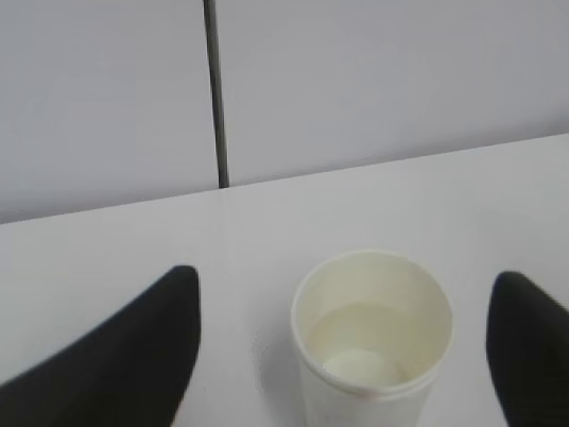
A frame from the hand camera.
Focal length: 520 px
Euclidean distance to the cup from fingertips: 0.163 m.
